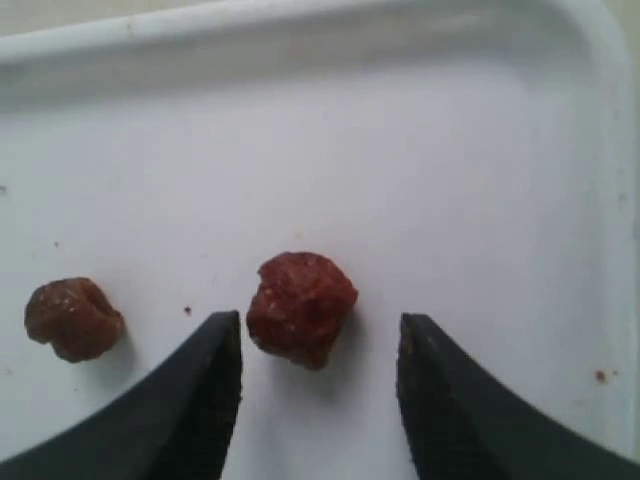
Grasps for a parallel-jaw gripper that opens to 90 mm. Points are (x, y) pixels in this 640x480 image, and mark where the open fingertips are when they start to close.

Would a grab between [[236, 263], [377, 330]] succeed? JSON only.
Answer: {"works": true}

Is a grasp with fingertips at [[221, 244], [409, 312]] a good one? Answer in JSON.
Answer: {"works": true}

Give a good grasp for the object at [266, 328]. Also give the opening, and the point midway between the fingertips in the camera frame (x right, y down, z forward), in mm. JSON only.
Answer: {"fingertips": [[225, 264], [389, 333]], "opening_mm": 48, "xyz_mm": [-3, 22, 132]}

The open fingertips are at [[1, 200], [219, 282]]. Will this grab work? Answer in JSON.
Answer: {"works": false, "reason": "misses"}

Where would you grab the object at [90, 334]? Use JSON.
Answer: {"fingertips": [[83, 403], [105, 214]]}

